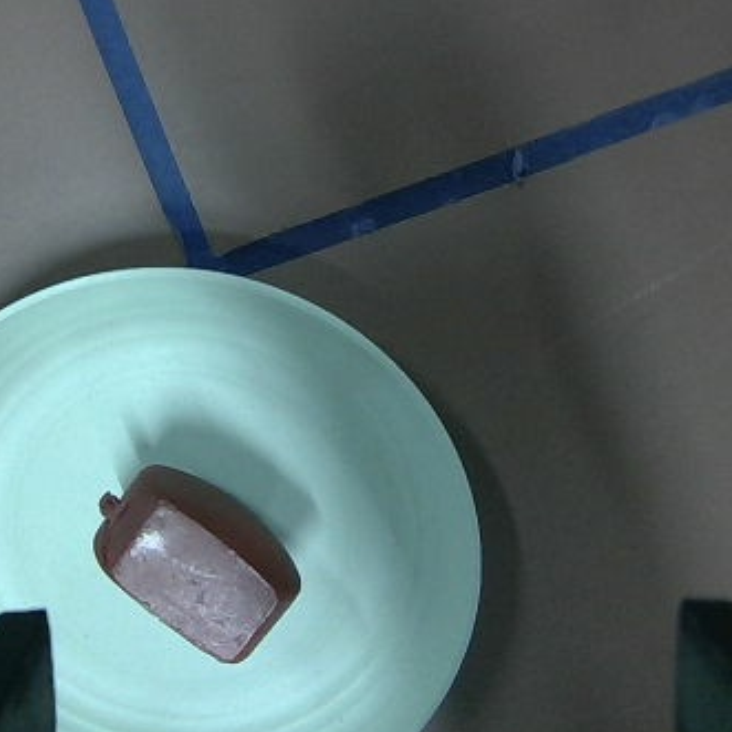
How far to the side of the end effector does the pale green plate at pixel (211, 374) lie (cm)?
=> 3.6 to the left
How far ahead of the fingertips is the pale green plate, measured along the gripper's pointing direction (cm)?
=> 18.0
